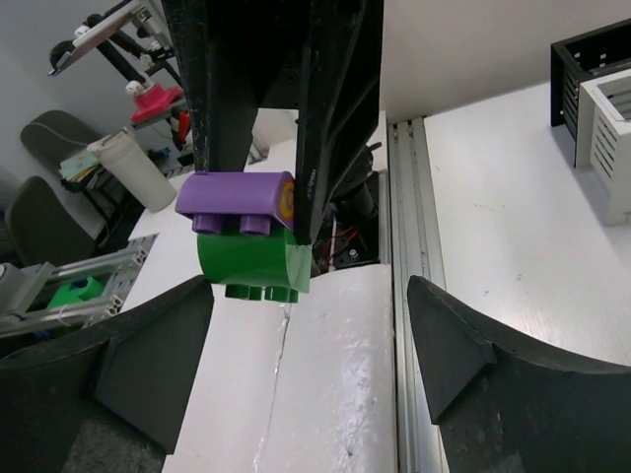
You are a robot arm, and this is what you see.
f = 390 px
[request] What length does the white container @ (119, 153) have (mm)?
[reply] 188
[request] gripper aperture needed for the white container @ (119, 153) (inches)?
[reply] 3.0
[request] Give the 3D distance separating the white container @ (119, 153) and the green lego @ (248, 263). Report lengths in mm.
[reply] 796
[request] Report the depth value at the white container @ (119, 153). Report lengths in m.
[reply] 0.792
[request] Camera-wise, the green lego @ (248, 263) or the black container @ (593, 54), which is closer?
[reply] green lego
